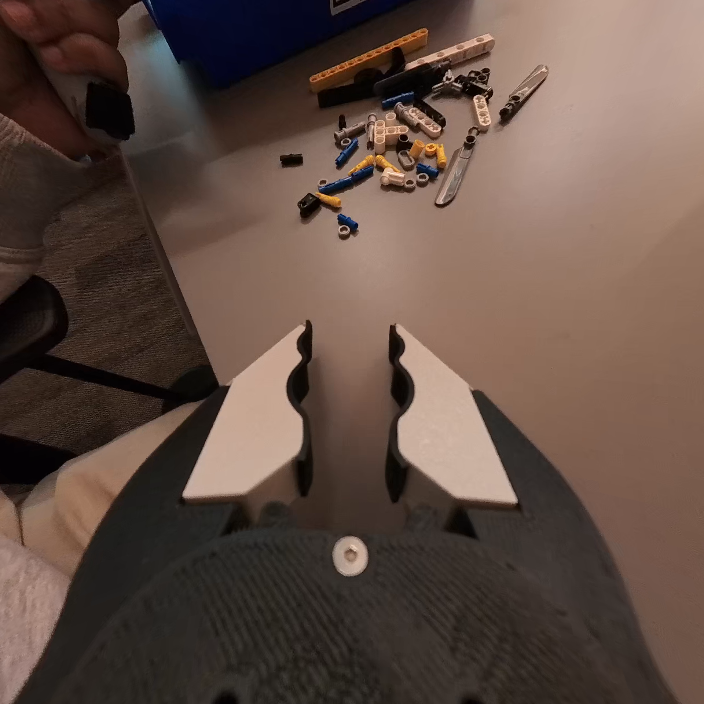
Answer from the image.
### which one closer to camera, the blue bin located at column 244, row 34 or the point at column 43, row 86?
The point at column 43, row 86

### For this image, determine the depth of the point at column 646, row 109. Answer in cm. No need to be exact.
20 cm

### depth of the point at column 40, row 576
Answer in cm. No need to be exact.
14 cm

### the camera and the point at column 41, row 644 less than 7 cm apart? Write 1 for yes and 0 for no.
0

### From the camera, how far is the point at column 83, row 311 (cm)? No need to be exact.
108 cm

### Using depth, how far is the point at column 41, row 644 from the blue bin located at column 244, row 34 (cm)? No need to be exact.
39 cm

